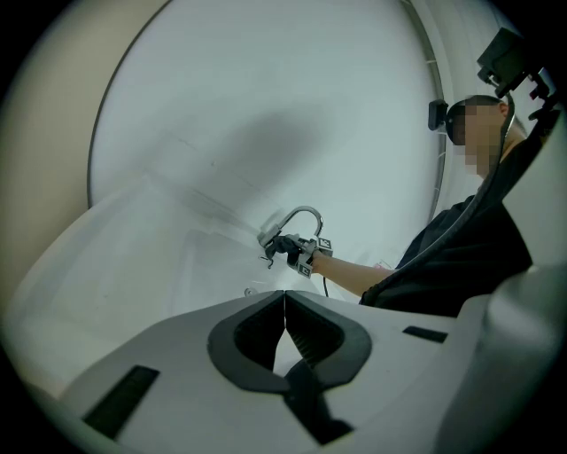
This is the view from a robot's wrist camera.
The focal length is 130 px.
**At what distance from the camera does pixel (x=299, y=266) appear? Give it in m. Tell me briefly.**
Pixel (x=299, y=266) sits 0.490 metres from the camera.

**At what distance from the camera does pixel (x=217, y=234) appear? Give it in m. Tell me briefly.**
Pixel (x=217, y=234) sits 0.461 metres from the camera.

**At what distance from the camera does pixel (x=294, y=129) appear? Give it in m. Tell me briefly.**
Pixel (x=294, y=129) sits 0.428 metres from the camera.

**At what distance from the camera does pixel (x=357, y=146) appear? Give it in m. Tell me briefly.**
Pixel (x=357, y=146) sits 0.539 metres from the camera.

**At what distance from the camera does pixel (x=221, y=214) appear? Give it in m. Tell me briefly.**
Pixel (x=221, y=214) sits 0.487 metres from the camera.

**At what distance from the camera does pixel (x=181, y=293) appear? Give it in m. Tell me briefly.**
Pixel (x=181, y=293) sits 0.286 metres from the camera.

